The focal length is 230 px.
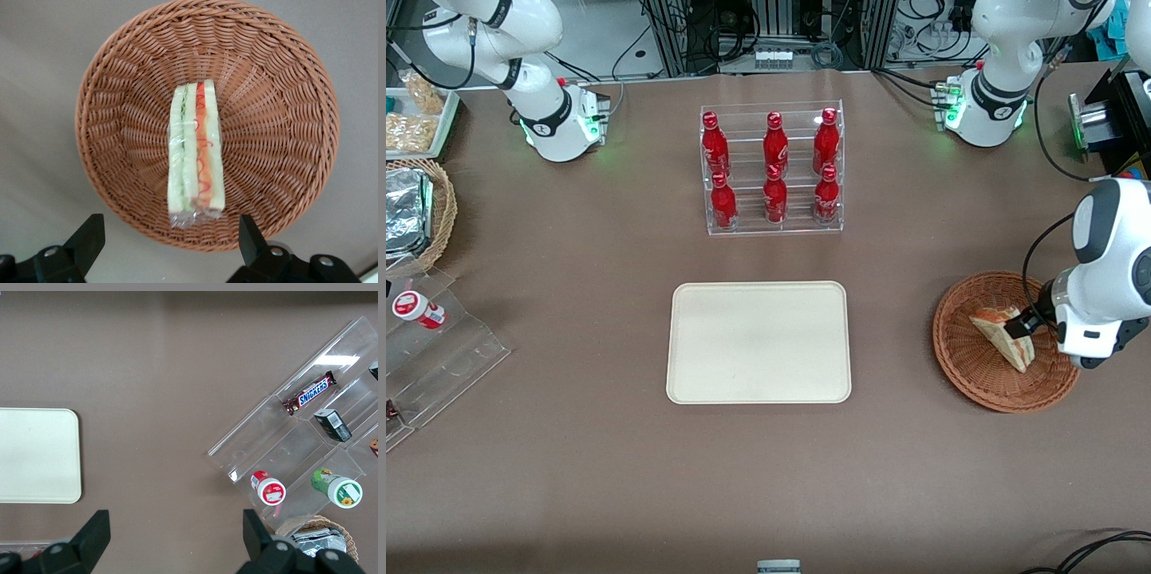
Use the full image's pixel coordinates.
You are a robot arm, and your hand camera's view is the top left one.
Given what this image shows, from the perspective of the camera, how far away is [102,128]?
11.48 inches

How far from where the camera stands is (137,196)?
31.9 centimetres

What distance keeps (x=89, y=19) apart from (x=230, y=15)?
0.184m

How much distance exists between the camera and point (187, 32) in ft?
0.816

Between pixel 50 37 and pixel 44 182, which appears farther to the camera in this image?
pixel 44 182

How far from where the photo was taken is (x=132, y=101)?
29.9 centimetres

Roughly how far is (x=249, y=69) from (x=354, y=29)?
0.115m

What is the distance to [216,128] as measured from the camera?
23.2cm

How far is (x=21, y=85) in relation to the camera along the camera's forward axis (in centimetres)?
33.0

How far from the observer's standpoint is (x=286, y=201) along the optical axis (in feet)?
0.893

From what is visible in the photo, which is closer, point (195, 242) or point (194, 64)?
point (194, 64)

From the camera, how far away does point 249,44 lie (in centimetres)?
24.4

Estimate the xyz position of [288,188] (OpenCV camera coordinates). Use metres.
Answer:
(0.118, 0.053, 0.276)

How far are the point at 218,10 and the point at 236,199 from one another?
0.761 feet

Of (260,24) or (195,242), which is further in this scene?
(195,242)

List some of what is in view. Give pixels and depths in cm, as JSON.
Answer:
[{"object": "sandwich", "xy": [196, 154], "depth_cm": 21.3}]

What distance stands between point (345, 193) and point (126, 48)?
1.077 feet

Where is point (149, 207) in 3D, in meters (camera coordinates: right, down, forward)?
(-0.058, 0.089, 0.320)
